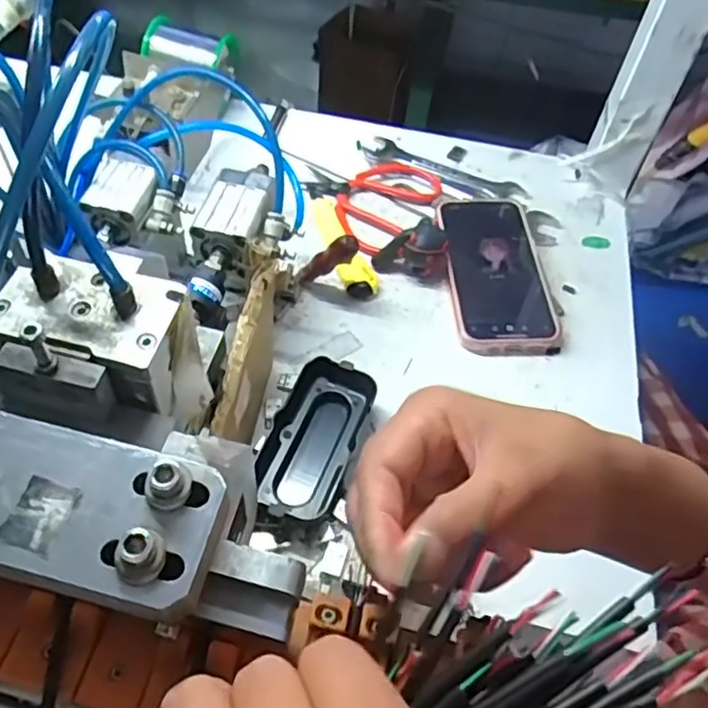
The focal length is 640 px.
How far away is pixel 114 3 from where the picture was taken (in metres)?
1.97

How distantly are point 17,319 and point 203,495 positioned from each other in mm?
115

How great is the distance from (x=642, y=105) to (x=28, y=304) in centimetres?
49.7

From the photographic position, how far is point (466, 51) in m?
1.39

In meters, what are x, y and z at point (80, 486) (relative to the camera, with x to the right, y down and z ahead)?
(-0.077, 0.037, 0.179)

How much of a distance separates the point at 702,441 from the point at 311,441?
0.35m

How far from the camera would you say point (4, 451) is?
183mm

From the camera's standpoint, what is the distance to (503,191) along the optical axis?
584 mm

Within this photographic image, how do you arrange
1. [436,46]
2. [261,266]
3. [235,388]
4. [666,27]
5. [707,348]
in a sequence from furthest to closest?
[436,46], [707,348], [666,27], [261,266], [235,388]

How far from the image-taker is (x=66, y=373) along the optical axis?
0.746 feet

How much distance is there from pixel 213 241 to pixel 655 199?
0.72m

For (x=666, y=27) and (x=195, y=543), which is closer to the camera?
(x=195, y=543)

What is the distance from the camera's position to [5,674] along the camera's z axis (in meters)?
0.22

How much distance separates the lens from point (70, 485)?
0.18 m

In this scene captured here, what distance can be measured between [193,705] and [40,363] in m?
0.13

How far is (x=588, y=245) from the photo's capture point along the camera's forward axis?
560mm

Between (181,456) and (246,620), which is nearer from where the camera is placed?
(181,456)

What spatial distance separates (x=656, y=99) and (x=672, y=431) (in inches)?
10.96

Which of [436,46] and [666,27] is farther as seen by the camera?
[436,46]

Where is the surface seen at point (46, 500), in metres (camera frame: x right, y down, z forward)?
(-0.085, 0.040, 0.177)

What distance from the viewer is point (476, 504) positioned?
0.690 feet

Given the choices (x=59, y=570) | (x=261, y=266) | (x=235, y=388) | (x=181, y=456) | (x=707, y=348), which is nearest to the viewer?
(x=59, y=570)

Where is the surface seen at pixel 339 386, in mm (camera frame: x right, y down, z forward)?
(-10, 22, 440)
